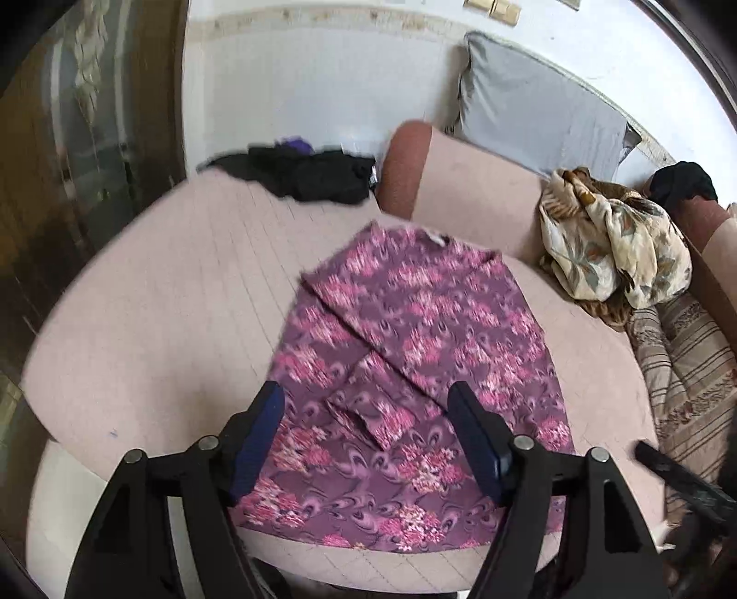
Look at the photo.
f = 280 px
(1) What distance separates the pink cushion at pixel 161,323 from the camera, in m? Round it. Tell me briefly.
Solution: Estimated at 0.33 m.
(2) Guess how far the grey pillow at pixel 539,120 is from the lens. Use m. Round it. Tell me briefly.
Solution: Around 0.55 m.
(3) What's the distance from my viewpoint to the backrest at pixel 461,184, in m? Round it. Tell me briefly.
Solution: The camera is 0.62 m from the backrest at pixel 461,184.
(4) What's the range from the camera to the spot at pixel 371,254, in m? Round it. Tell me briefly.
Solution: Somewhere near 0.48 m.
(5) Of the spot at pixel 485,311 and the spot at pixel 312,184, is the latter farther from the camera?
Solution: Yes
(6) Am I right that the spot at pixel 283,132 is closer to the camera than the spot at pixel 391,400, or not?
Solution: No
